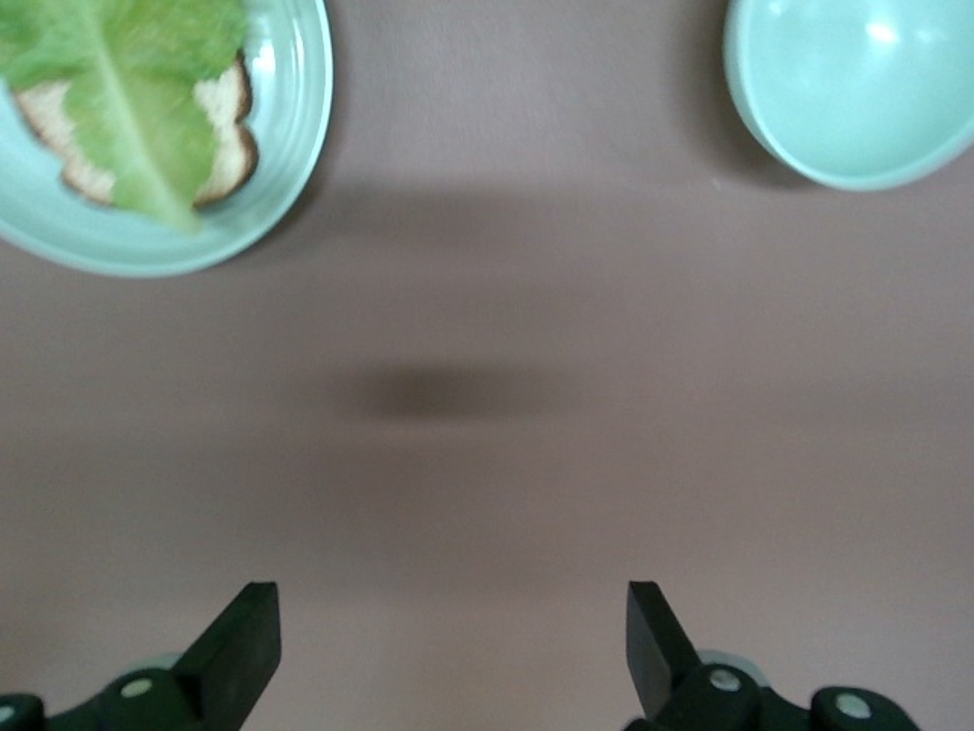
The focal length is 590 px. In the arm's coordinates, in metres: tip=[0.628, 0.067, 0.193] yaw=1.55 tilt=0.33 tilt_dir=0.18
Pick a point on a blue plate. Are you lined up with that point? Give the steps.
Blue plate: at (46, 220)
Spot straight below the gripper: (449, 347)
Gap right in the picture ≈ -0.192 m
Gap up in the picture ≈ 0.082 m
Picture right, in the arm's axes = (cos(yaw), sin(yaw)) = (cos(1.55), sin(1.55)) = (0.021, 1.000)
Picture up, in the arm's axes = (-sin(yaw), cos(yaw)) = (-1.000, 0.021)
Move = gap right × picture right + gap up × picture up = -0.192 × (0.021, 1.000) + 0.082 × (-1.000, 0.021) = (-0.086, -0.190) m
Target = tip + move = (0.628, 0.067) + (-0.086, -0.190) = (0.542, -0.123) m
Distance to move = √((-0.086)² + (-0.190)²) = 0.209 m
Lined up (within 0.02 m)? 0.209 ≥ 0.02, so no
